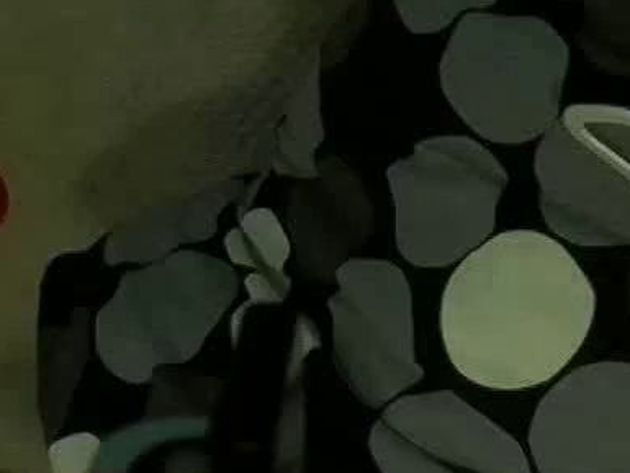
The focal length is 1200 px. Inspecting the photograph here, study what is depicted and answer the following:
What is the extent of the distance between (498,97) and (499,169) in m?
0.038

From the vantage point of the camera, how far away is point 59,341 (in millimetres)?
879

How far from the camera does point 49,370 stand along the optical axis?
87.6 centimetres

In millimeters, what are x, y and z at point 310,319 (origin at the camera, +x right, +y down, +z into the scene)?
(-2, 51, 739)

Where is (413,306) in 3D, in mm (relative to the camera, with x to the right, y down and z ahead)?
(55, 39, 656)

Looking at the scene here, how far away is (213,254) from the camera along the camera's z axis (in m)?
0.830

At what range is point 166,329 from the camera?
0.798 m

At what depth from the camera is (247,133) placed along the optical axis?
1.382m

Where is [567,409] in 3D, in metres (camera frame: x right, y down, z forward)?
(0.129, 0.088, 0.605)

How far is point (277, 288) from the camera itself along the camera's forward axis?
769 mm

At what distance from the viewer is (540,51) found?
0.597m

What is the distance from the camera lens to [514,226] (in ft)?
2.026

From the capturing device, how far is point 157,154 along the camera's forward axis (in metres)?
1.420

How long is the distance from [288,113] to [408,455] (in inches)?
10.98

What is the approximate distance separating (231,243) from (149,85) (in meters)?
0.600

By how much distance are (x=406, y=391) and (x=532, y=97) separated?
0.175 m
